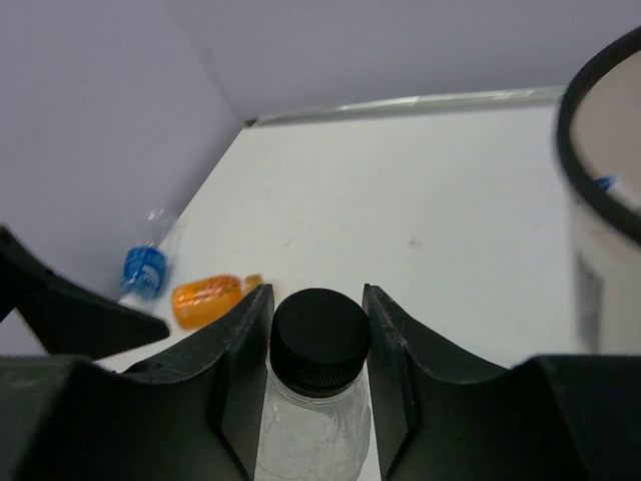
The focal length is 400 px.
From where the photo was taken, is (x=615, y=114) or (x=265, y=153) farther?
(x=265, y=153)

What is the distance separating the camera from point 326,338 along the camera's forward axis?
0.394 ft

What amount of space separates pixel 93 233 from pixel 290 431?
65.3cm

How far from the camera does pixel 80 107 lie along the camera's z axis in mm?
628

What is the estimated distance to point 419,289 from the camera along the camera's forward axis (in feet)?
1.50

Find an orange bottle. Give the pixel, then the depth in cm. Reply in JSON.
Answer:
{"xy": [205, 299], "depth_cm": 50.5}

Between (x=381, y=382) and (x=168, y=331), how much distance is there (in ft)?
0.67

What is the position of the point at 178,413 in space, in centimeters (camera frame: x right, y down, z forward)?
(-1.9, 2.4, 5.4)

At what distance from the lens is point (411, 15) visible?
570mm

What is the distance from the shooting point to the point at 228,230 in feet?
2.21

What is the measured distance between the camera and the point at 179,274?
655 mm

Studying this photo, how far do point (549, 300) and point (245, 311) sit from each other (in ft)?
1.23

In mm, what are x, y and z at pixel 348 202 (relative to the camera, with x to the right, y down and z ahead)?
(47, -54, 595)

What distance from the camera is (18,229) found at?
57.5 cm

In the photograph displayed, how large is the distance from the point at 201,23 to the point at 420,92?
426mm

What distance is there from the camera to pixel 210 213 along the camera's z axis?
2.388 ft

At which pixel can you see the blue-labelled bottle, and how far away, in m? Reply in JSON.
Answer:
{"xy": [144, 268], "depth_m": 0.621}

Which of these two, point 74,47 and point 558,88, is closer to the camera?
point 558,88

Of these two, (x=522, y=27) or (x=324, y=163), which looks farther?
(x=324, y=163)

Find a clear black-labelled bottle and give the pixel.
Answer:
(312, 426)
